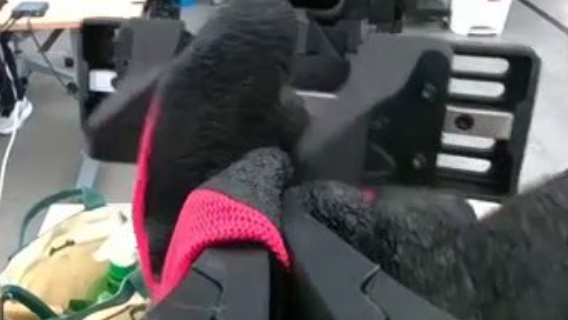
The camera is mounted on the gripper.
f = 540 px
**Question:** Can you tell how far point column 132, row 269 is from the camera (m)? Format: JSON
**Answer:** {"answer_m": 0.557}

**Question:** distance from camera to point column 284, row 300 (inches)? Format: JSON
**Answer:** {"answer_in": 3.5}

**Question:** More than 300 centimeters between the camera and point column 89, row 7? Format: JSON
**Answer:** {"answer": false}

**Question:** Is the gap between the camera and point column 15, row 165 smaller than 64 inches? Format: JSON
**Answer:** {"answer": false}

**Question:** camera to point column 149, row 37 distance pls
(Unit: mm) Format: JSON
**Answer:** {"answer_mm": 203}

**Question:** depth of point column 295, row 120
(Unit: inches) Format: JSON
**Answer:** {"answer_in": 5.5}

